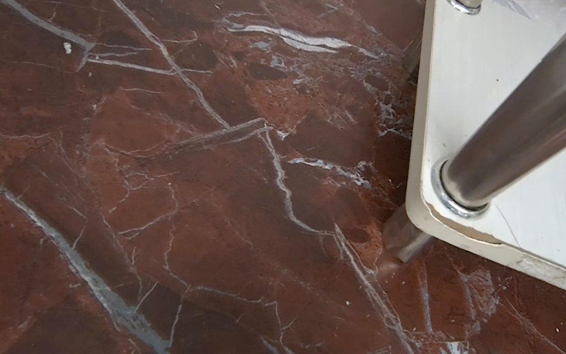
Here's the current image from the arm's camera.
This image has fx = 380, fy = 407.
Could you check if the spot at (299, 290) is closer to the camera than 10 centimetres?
no
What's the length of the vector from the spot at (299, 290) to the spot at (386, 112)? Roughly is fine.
roughly 15 centimetres
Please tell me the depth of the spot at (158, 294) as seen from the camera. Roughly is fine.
roughly 18 centimetres
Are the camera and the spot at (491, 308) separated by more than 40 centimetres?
no
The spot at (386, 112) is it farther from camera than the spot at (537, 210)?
yes
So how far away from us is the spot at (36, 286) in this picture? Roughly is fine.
roughly 18 centimetres
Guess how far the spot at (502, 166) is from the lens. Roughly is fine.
roughly 14 centimetres
